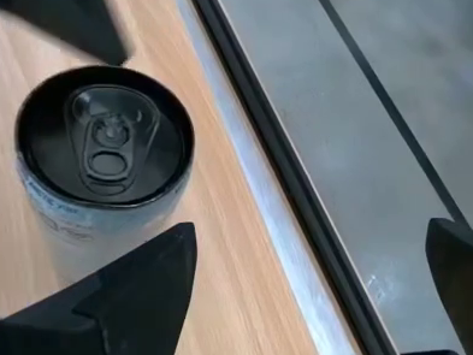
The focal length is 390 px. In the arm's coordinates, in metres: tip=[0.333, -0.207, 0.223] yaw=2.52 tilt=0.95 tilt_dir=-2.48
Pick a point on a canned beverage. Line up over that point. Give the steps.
Canned beverage: at (105, 132)
Spot straight below the gripper: (184, 338)
Gap right in the picture ≈ -0.061 m
Gap up in the picture ≈ 0.037 m
Picture right, in the arm's axes = (cos(yaw), sin(yaw)) = (cos(2.52), sin(2.52)) = (-0.813, 0.582)
Picture up, in the arm's axes = (-sin(yaw), cos(yaw)) = (-0.582, -0.813)
Move = gap right × picture right + gap up × picture up = -0.061 × (-0.813, 0.582) + 0.037 × (-0.582, -0.813) = (0.028, -0.066) m
Target = tip + move = (0.333, -0.207) + (0.028, -0.066) = (0.361, -0.273) m
Length of the move = √(0.028² + (-0.066)²) = 0.072 m
Lined up to begin with (within 0.02 m)? 0.072 ≥ 0.02, so no
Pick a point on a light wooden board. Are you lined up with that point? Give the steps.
Light wooden board: at (246, 354)
Spot straight below the gripper: (184, 338)
Gap right in the picture ≈ 0.043 m
Gap up in the picture ≈ -0.007 m
Picture right, in the arm's axes = (cos(yaw), sin(yaw)) = (cos(2.52), sin(2.52)) = (-0.813, 0.582)
Picture up, in the arm's axes = (-sin(yaw), cos(yaw)) = (-0.582, -0.813)
Move = gap right × picture right + gap up × picture up = 0.043 × (-0.813, 0.582) + (-0.007) × (-0.582, -0.813) = (-0.031, 0.031) m
Target = tip + move = (0.333, -0.207) + (-0.031, 0.031) = (0.302, -0.176) m
Length of the move = √((-0.031)² + 0.031²) = 0.044 m
Lined up (within 0.02 m)? 0.044 ≥ 0.02, so no
